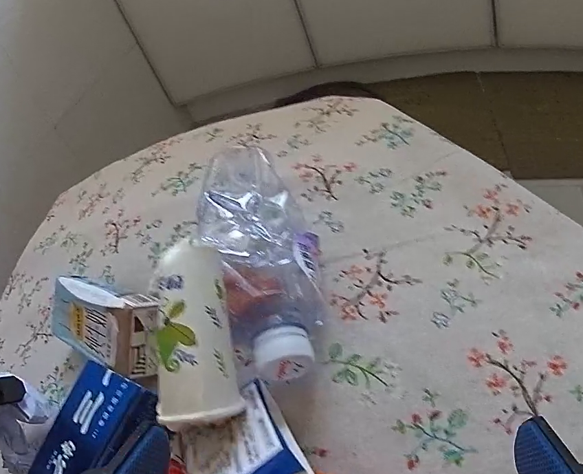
distance from camera to the crushed plastic bottle at [261, 259]?

The camera is 9.8 inches from the crushed plastic bottle at [261, 259].

Where along the depth axis is the paper cup at [192, 334], counting from the camera?

7.1 inches or so.

Please compare the paper ball at [4, 423] and the spot at [386, 109] and say which is nearer to the camera.

The paper ball at [4, 423], I think.

Is the spot at [414, 419] more distant from the camera than 4.1 inches? (Y/N)

Y

